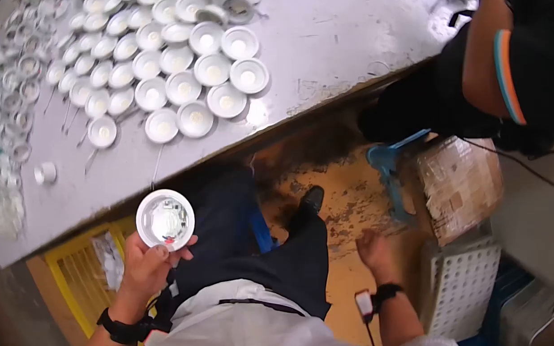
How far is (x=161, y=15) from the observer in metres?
0.503

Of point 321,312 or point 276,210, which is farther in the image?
point 276,210

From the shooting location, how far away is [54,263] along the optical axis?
108.1 cm

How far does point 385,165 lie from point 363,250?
1.850 ft

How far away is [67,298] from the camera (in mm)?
1061

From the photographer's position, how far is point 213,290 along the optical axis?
1.371ft

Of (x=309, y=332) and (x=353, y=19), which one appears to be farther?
(x=353, y=19)

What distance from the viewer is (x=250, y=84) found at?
0.499 metres

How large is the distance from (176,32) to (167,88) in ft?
0.437

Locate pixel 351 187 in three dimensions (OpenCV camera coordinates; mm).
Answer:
(356, 66, 1274)

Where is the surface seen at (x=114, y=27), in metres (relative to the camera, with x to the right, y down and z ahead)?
(-0.387, -0.361, 0.516)

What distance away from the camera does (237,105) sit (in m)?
0.508

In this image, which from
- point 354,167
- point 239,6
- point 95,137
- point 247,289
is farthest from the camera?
point 354,167

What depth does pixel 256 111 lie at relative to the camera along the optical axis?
0.526m

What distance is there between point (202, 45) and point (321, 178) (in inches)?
35.59

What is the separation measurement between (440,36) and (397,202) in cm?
74.4

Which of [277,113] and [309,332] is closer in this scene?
[309,332]

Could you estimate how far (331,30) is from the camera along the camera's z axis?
0.497 meters

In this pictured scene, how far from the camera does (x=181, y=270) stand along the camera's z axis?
0.486 metres

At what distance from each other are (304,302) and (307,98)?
406mm

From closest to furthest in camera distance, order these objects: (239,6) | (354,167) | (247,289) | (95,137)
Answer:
(247,289), (239,6), (95,137), (354,167)

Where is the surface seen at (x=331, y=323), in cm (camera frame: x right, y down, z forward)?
(33.7, 87.2, 141.8)

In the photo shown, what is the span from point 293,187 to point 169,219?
0.990 meters
